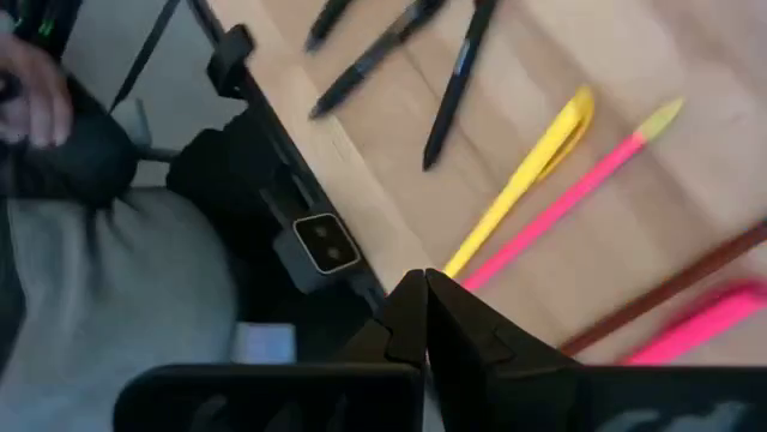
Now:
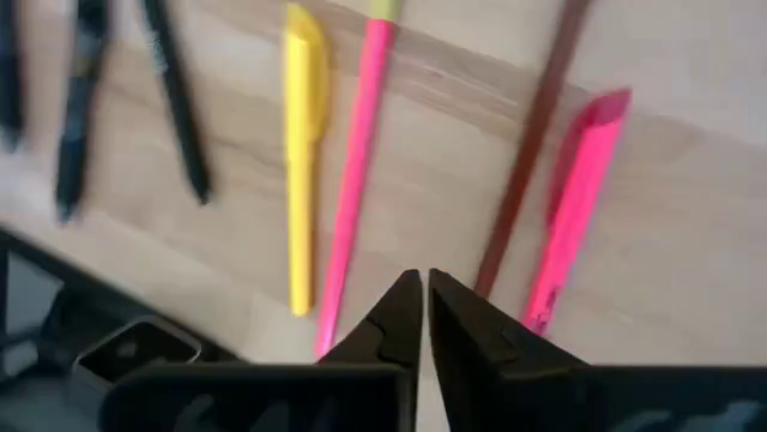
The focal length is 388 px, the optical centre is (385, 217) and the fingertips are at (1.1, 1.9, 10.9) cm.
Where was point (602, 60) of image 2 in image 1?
out of view
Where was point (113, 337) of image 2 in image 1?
[313, 218]
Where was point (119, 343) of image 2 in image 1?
[316, 224]
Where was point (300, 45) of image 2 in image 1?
[573, 119]
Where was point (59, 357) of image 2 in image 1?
[276, 212]
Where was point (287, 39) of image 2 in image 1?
[566, 108]
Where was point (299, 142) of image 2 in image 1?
[525, 177]
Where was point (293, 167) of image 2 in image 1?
[509, 189]
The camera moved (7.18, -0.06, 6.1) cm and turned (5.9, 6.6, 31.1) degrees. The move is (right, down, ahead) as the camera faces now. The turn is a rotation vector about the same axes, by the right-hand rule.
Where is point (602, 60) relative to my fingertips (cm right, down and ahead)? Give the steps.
Same point in image 1: out of view, so can't triangulate
Depth ≈ 13.0 cm
Right of the camera = (x − centre x) × depth ÷ focal length = (602 − 385) × 13.0 ÷ 388 = 7.3 cm
Down from the camera = (y − centre y) × depth ÷ focal length = (60 − 217) × 13.0 ÷ 388 = -5.3 cm
Offset = (right, down, depth) − fingertips = (7.3, -5.3, 13.0) − (1.1, 1.9, 10.9) = (6.2, -7.2, 2.1) cm
Between the fingers? no
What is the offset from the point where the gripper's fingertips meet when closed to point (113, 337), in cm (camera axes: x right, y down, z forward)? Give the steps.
Same point in image 1: (313, 218)
Lens distortion: small
Without the rotation = (313, 218) rotated by (-5.9, -6.6, -31.1) degrees = (289, 308)
Disparity in x = 289 − 113 = 176 px
Pixels from centre = 289 − 385 = -96 px
Depth = (focal length × move right − pixels from centre × move ahead) ÷ disparity = (388 × 7.18 − (-96) × 6.1) ÷ 176 = (2785.84 − (-585.6)) ÷ 176 = 3371.44 ÷ 176 = 19.2 cm
Right of the camera ≈ -13.6 cm
Down from the camera ≈ 6.1 cm
Offset = (right, down, depth) − fingertips = (-13.6, 6.1, 19.2) − (1.1, 1.9, 10.9) = (-14.7, 4.2, 8.3) cm
Between the fingers? no
